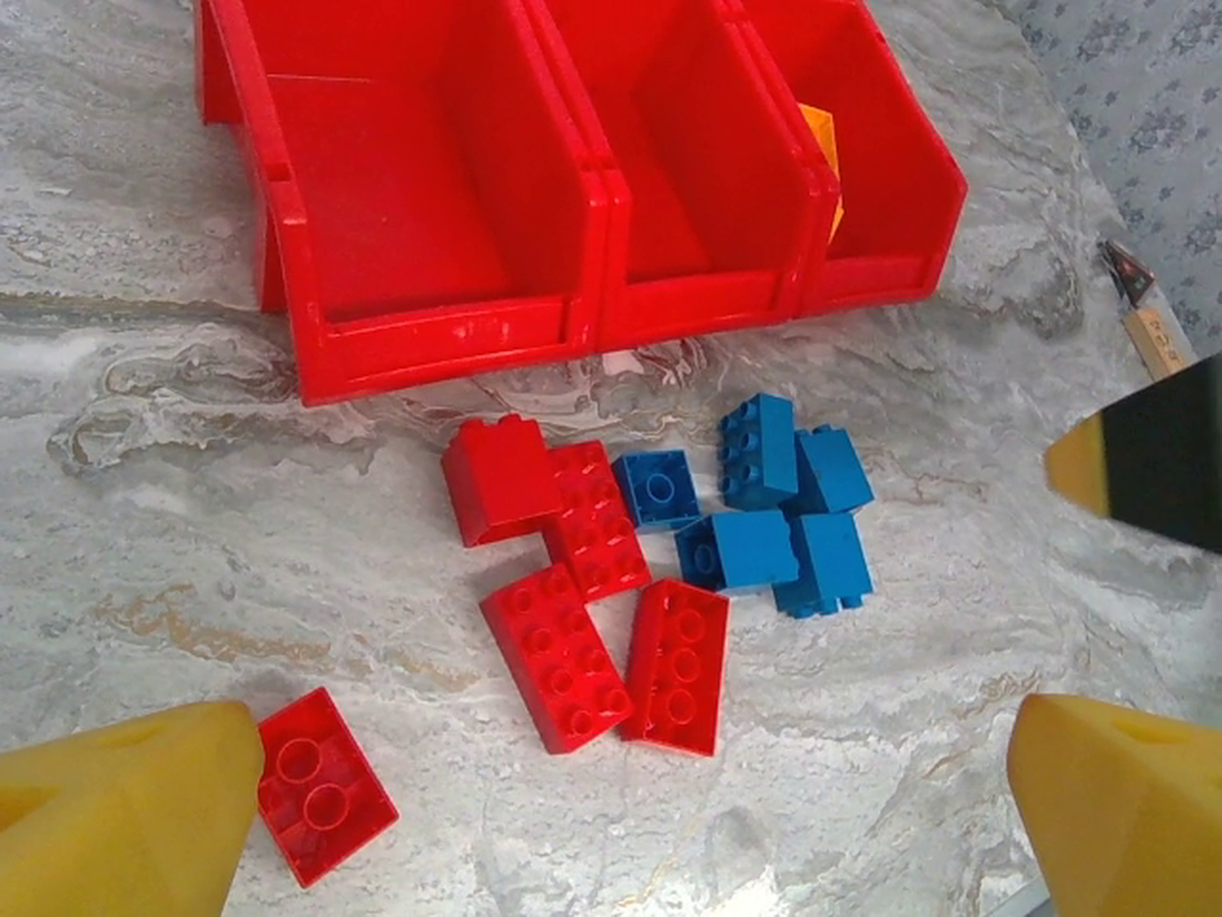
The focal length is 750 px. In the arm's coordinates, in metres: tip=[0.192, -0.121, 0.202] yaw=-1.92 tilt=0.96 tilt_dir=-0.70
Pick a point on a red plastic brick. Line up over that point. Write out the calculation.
Red plastic brick: at (325, 803)
Where the gripper would land: (389, 778)
Offset right in the image ≈ -0.018 m
Offset up in the image ≈ -0.007 m
Image right, in the arm's axes = (cos(yaw), sin(yaw)) = (cos(-1.92), sin(-1.92)) = (-0.342, -0.940)
Image up, in the arm's axes = (-sin(yaw), cos(yaw)) = (0.940, -0.342)
Move = offset right · image right + offset up · image up = -0.018 · (-0.342, -0.940) + (-0.007) · (0.940, -0.342) = (0.000, 0.019) m
New position = tip + move = (0.192, -0.121) + (0.000, 0.019) = (0.192, -0.102) m
Length of the move = √(0.000² + 0.019²) = 0.019 m
Lined up to begin with (within 0.02 m)? 0.019 < 0.02, so yes
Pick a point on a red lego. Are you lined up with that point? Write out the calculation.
Red lego: at (676, 658)
Where the gripper would land: (389, 778)
Offset right in the image ≈ 0.107 m
Offset up in the image ≈ 0.046 m
Image right, in the arm's axes = (cos(yaw), sin(yaw)) = (cos(-1.92), sin(-1.92)) = (-0.342, -0.940)
Image up, in the arm's axes = (-sin(yaw), cos(yaw)) = (0.940, -0.342)
Move = offset right · image right + offset up · image up = 0.107 · (-0.342, -0.940) + 0.046 · (0.940, -0.342) = (0.007, -0.116) m
New position = tip + move = (0.192, -0.121) + (0.007, -0.116) = (0.199, -0.237) m
Length of the move = √(0.007² + (-0.116)²) = 0.116 m
Lined up (within 0.02 m)? 0.116 ≥ 0.02, so no
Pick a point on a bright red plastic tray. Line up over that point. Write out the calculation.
Bright red plastic tray: at (499, 182)
Where the gripper would land: (389, 778)
Offset right in the image ≈ 0.016 m
Offset up in the image ≈ 0.248 m
Image right, in the arm's axes = (cos(yaw), sin(yaw)) = (cos(-1.92), sin(-1.92)) = (-0.342, -0.940)
Image up, in the arm's axes = (-sin(yaw), cos(yaw)) = (0.940, -0.342)
Move = offset right · image right + offset up · image up = 0.016 · (-0.342, -0.940) + 0.248 · (0.940, -0.342) = (0.228, -0.100) m
New position = tip + move = (0.192, -0.121) + (0.228, -0.100) = (0.420, -0.221) m
Length of the move = √(0.228² + (-0.100)²) = 0.249 m
Lined up to begin with (within 0.02 m)? 0.249 ≥ 0.02, so no
